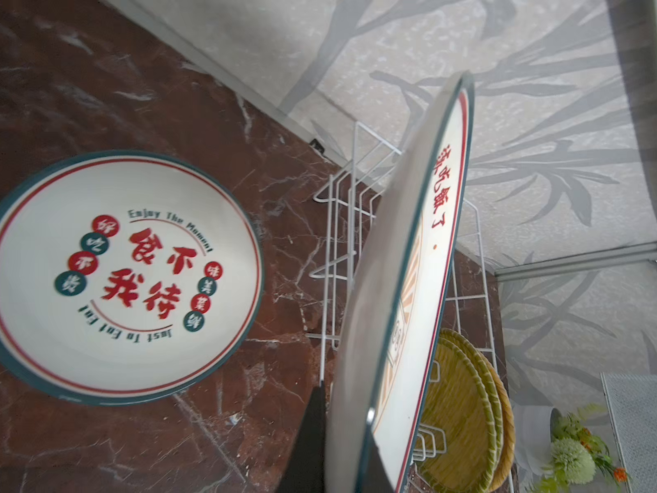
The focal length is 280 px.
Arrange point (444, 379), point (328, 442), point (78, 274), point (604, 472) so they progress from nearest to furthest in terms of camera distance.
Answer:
point (328, 442) → point (78, 274) → point (444, 379) → point (604, 472)

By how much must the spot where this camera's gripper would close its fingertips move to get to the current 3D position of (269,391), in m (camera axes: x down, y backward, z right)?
(0.105, -0.224, -0.069)

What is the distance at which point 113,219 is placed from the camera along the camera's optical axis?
0.24m

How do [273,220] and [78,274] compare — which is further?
[273,220]

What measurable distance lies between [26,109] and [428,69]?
0.42m

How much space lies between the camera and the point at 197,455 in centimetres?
26.3

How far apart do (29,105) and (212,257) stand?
7.41 inches

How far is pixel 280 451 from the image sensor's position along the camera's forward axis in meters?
0.31

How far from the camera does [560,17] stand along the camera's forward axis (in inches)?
11.47

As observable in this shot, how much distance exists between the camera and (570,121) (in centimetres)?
40.0

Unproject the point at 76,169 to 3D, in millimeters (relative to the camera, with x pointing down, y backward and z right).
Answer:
(-57, -224, -199)

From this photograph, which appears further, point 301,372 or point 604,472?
point 604,472

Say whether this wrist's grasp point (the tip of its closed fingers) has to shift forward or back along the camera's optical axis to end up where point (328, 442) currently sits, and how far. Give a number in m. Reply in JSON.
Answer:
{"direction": "back", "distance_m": 0.027}

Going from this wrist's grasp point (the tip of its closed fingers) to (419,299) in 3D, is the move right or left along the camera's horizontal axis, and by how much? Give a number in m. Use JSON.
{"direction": "right", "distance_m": 0.061}

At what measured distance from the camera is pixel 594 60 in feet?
1.06

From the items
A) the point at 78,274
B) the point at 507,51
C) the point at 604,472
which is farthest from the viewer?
the point at 604,472

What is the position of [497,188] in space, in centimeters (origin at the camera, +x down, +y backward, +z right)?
(-11.0, -55.0, 34.2)

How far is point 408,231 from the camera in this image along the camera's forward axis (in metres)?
0.07

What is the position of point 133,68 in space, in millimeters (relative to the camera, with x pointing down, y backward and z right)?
(-178, -302, -209)

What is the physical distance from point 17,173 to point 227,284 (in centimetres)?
18.2

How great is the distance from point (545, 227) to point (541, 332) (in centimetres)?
30.7

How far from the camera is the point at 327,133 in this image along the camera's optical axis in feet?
1.55

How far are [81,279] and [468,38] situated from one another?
45.1 centimetres

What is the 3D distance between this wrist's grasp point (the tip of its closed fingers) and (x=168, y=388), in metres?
0.20

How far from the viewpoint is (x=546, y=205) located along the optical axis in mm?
577

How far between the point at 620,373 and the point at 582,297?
0.18 m
